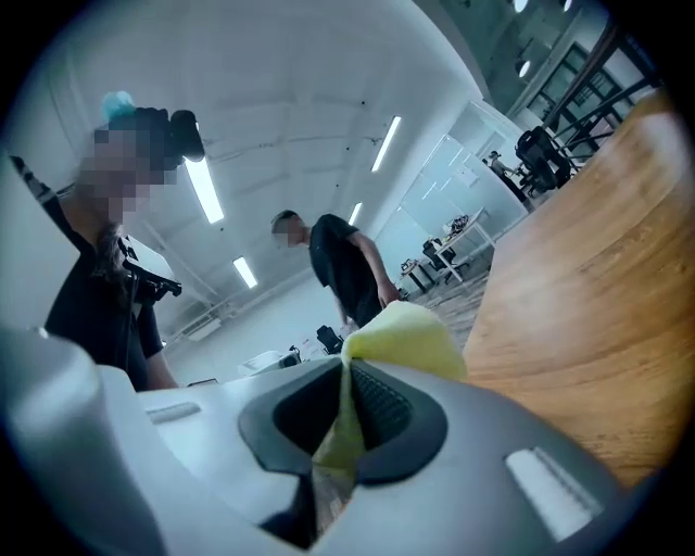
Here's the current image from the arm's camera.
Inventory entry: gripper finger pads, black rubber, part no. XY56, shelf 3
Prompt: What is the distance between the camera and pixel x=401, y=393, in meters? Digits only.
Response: 0.07

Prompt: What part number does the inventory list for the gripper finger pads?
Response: The part number listed for the gripper finger pads is XY56.

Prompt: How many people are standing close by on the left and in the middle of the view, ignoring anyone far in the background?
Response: Two people

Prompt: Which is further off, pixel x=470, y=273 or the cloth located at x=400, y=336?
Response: pixel x=470, y=273

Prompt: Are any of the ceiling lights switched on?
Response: Yes, several of the ceiling lights are lit.

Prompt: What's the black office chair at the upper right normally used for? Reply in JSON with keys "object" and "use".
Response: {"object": "office chair", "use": "sitting at a desk"}

